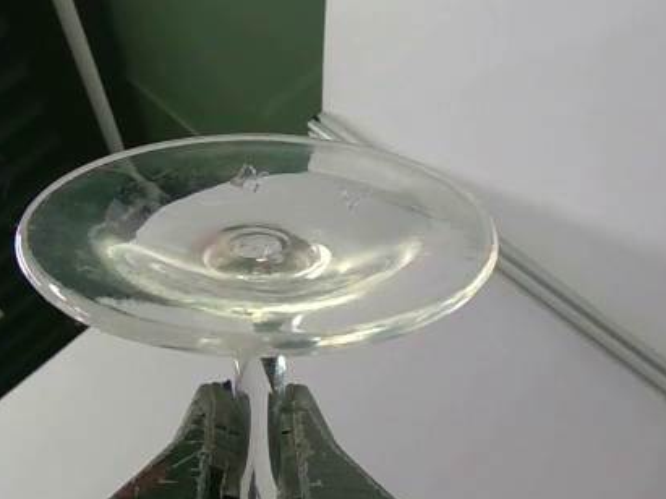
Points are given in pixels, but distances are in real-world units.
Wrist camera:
How far would I have to move to get from pixel (295, 470) to pixel (68, 493) in a straight line? My estimate is 832 millimetres.
Tell me the distance between pixel (274, 4) and pixel (115, 68). Looks like 835 millimetres.
What distance is pixel (274, 4) from the camera at? Around 1293 millimetres.
What's the camera depth reading for pixel (503, 17)? 746 millimetres.
